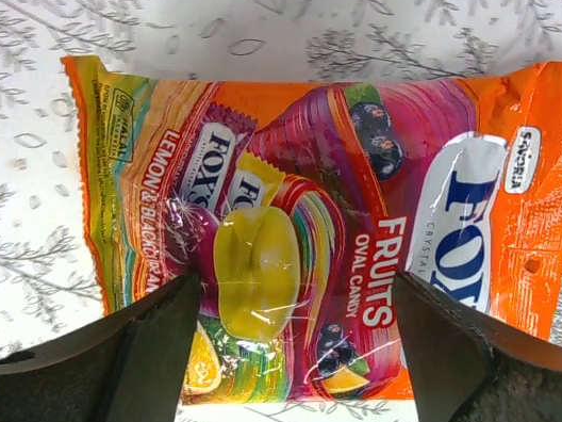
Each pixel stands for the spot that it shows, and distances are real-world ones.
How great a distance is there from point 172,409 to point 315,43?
128 millimetres

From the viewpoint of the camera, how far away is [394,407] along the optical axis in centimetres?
17.9

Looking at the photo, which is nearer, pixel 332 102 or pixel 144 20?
pixel 332 102

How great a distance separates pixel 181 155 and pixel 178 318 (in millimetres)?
49

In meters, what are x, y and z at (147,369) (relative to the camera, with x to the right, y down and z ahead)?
(-0.031, 0.037, 0.098)

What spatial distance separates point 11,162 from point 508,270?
0.624 ft

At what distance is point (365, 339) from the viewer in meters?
0.14

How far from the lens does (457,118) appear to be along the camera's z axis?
12.6 cm

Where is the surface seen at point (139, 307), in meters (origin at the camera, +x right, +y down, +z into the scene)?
(-0.036, 0.025, 0.107)

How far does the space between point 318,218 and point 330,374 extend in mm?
57

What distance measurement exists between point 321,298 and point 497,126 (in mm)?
78

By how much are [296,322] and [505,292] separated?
7.4 cm

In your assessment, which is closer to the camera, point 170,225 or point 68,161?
point 170,225

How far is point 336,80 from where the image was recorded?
0.496 feet

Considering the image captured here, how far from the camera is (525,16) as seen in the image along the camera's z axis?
143 millimetres

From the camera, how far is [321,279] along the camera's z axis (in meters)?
0.14

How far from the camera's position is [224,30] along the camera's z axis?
15.1cm

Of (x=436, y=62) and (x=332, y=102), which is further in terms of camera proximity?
(x=436, y=62)

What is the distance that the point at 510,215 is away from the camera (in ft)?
0.44

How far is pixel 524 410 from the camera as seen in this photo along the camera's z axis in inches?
2.37

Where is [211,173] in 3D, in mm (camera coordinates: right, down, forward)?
(-21, -11, 130)
